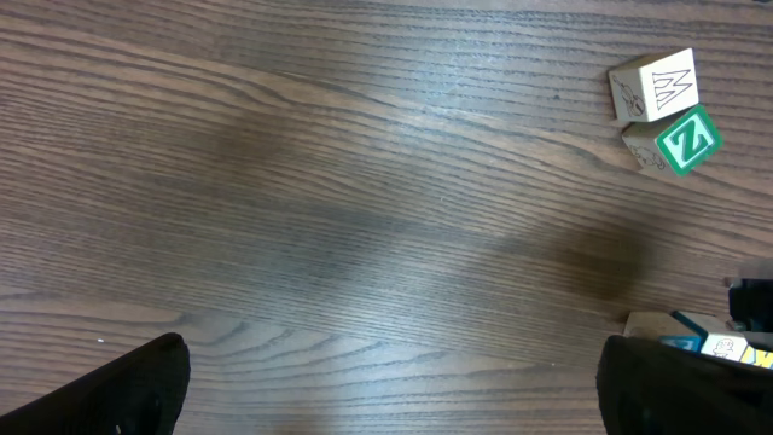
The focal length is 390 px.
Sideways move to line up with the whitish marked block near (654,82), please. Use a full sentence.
Relative to the jaws, the side-to-side position of the whitish marked block near (654,82) is 0.14 meters right.
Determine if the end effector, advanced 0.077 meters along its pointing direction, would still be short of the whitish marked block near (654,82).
yes
